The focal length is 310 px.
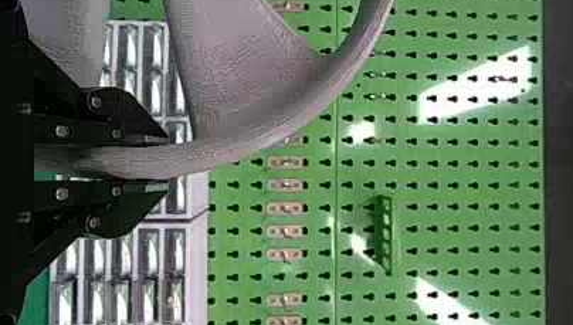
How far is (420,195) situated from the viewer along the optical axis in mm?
670

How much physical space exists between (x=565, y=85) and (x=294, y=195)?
29.52 inches

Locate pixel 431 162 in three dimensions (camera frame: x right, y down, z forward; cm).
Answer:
(32.6, 0.0, 68.1)

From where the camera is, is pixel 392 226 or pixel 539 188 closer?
pixel 392 226

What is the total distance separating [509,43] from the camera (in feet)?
2.273

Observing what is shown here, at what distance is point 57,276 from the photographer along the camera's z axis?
1.567ft

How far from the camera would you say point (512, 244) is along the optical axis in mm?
677

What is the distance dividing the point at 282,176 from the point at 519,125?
556 mm

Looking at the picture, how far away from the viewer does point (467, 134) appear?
2.235ft

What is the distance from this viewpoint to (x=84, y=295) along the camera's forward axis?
0.480 metres

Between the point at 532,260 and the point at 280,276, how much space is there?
1.877 feet

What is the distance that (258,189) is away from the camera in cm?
65.3

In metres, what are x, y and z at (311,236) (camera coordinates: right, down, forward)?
(0.053, 0.158, 0.656)

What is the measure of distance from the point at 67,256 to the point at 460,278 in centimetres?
76.2

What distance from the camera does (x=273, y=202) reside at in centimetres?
65.3

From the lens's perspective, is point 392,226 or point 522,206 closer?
point 392,226

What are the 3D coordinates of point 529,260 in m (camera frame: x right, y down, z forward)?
(0.551, 0.222, 0.677)

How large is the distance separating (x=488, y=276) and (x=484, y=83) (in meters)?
0.436

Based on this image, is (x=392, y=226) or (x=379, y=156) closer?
(x=392, y=226)

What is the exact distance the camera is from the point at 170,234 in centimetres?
49.1

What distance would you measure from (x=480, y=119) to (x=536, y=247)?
320 mm
